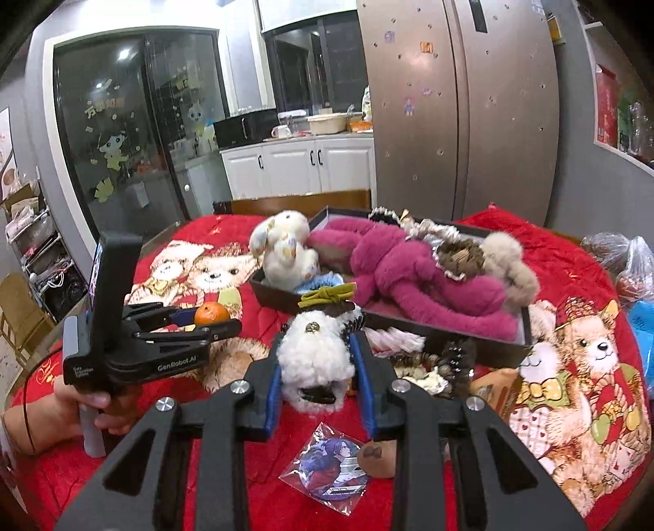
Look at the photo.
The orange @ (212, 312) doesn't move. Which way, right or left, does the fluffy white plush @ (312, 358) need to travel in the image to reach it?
left
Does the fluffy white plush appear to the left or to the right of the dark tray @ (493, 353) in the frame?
left
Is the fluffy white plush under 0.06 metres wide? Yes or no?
yes
